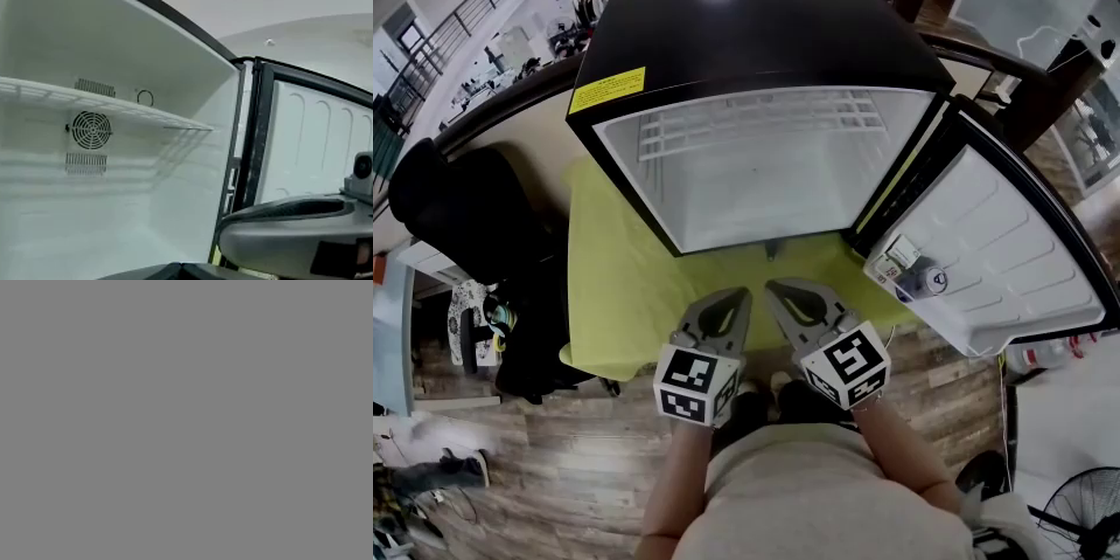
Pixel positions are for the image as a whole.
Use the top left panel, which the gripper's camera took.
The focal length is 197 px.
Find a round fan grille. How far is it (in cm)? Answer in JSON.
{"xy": [88, 130], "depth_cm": 35.8}
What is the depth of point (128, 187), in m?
0.453
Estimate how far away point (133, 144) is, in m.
0.438
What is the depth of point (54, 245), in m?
0.340
